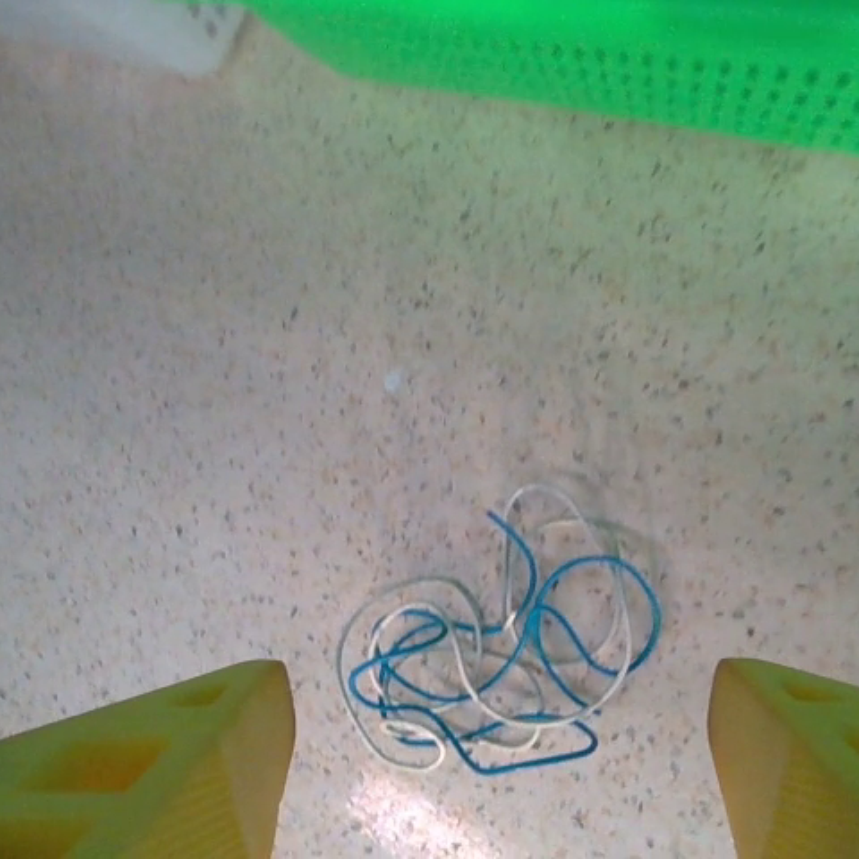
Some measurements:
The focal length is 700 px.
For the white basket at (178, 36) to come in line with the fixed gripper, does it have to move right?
yep

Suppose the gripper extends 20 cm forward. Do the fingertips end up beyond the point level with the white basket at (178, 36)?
nope

